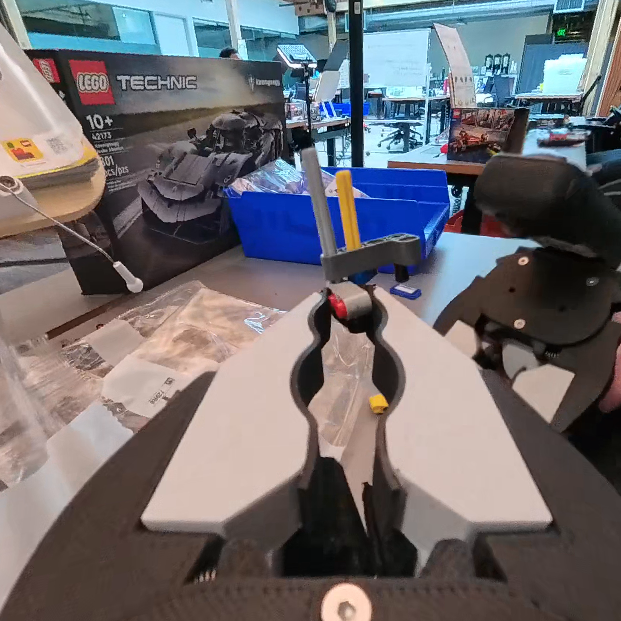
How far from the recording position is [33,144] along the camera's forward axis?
291 millimetres

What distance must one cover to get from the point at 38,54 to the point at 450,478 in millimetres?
539

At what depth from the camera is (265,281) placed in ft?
1.835

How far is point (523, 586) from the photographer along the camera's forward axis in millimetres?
50

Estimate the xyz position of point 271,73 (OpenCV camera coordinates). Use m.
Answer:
(-0.057, -0.386, 0.694)

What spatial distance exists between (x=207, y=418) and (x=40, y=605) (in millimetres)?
36

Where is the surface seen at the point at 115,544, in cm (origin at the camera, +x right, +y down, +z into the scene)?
(-2.9, 3.5, 6.1)

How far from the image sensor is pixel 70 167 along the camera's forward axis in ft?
0.968

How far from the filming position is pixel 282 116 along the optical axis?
0.735 meters

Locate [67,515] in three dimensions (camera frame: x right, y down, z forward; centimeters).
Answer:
(-3.8, 3.3, 6.6)

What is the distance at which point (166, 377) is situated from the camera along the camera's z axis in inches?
11.97

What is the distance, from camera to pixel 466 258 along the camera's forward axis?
579 mm

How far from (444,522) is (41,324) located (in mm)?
539

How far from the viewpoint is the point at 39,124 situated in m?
0.297

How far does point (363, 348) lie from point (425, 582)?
0.315 metres

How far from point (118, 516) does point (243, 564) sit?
0.023 meters

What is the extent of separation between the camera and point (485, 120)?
1508 mm
